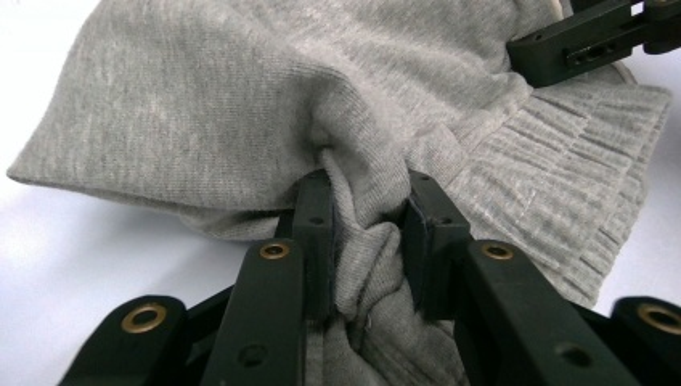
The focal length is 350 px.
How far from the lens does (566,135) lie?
13.1 cm

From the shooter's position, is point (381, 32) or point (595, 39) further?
point (381, 32)

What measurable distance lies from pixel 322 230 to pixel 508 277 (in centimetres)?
3.8

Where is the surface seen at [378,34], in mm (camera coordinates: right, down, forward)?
(15, -63, 139)

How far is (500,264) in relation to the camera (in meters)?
0.07

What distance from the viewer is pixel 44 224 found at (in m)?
0.11

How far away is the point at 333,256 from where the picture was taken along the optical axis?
0.08 meters

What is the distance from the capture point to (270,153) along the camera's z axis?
0.09 metres

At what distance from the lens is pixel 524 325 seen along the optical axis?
0.05 m

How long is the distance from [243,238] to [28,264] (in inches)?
2.73

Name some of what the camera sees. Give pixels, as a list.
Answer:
- ribbed band (562, 201)

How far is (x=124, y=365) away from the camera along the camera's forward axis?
49mm

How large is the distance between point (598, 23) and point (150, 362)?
0.15m

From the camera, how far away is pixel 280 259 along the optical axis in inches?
2.72

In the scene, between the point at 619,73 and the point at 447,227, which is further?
the point at 619,73

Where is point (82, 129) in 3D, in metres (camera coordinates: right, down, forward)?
(-0.060, -0.015, 0.081)

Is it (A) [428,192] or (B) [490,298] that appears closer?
(B) [490,298]

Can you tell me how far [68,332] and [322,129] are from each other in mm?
96
